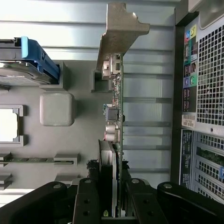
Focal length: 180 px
- I'm trying to figure out if the RAM stick at (27, 160) or the gpu at (117, 112) is closer to the camera. Which?
- Should be the gpu.
- Between the CPU at (3, 125) and the case at (219, 70), what's closest to the camera?
- The case, by the look of it.
- What depth would a depth sensor at the camera report for the grey tray at (84, 126)? Use centimeters.
- That's 29.5cm.
- quick check: the spot at pixel (119, 132) or the spot at pixel (31, 120) closer to cam?
- Should be the spot at pixel (119, 132).
- Which is farther from the spot the photo was taken from, the spot at pixel (49, 51) or the spot at pixel (113, 47)?
- That's the spot at pixel (49, 51).
- The spot at pixel (13, 7): more than 50cm from the lens or not? Reply YES or NO.
- NO.
- Work out how far the spot at pixel (183, 118) is from the camera's viewpoint. Use centimeters.
- It's roughly 29.5cm from the lens.
- Where along the depth axis is the spot at pixel (192, 27), counting from the camera? Use centimeters.
- I'd estimate 27.2cm.
